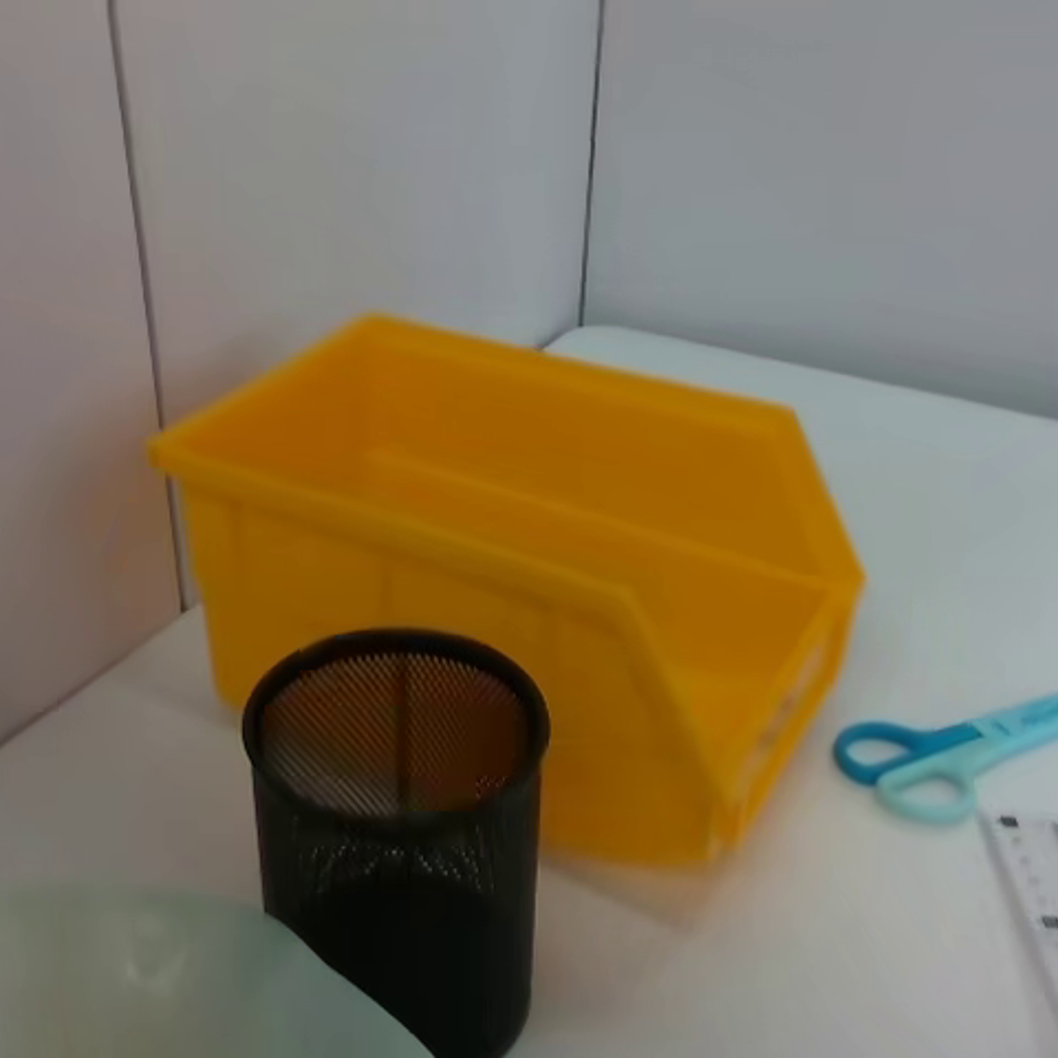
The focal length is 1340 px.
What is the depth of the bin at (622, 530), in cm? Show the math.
Real size ≈ 23.6 cm
Edges: (186, 519), (838, 666)
Size in the image = √((838 − 186)² + (666 − 519)²) = 668 px
Depth = focal length × real size ÷ size in the image = 1340 × 23.6 ÷ 668 = 47.3 cm
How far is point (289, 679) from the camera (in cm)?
37.8
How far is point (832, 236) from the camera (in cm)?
77.1
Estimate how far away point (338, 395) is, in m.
0.533
